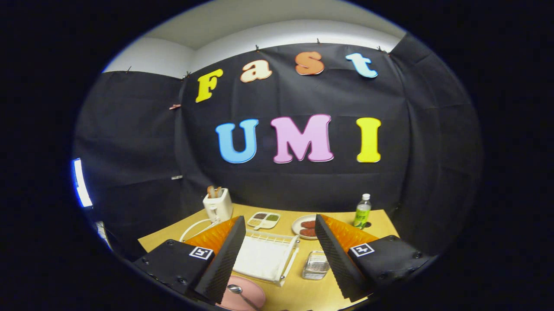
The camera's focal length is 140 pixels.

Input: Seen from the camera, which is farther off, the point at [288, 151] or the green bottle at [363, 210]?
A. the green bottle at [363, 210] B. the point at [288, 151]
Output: B
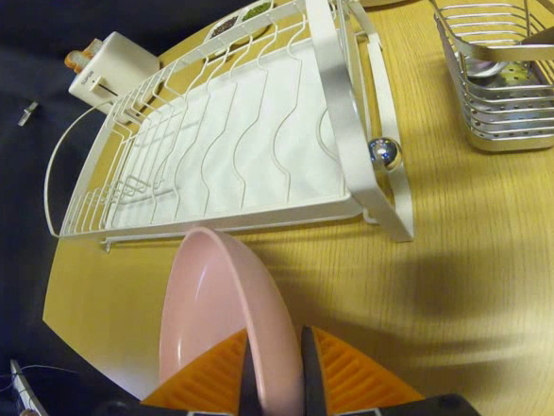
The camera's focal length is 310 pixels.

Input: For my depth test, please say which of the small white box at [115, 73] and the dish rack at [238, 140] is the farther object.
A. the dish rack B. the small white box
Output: B
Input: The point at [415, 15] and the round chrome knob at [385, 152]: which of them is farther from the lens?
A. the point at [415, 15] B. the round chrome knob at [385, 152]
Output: A
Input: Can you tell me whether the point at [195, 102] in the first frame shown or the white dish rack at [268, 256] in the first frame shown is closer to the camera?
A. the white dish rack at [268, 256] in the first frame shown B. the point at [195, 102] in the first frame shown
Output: A
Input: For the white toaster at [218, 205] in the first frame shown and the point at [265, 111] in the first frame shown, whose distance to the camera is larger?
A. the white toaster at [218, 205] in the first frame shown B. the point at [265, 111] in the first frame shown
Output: B
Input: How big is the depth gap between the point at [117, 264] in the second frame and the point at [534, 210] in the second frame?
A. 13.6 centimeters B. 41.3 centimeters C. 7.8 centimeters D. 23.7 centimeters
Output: D
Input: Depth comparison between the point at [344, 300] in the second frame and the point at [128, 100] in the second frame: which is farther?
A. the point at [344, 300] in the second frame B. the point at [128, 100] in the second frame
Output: B
